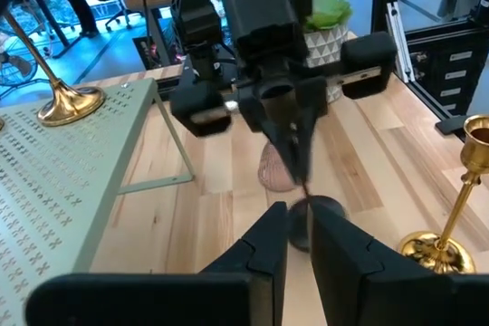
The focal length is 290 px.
end effector lateral offset to the slim stem at (470, 177): Right by 126 mm.
remaining fingertip advance to the plant pot at (325, 41): 386 mm.
EE-frame vertical error the plant pot at (325, 41): Up by 83 mm.
the slim stem at (470, 177) along-axis offset from the jaw tips: 89 mm.
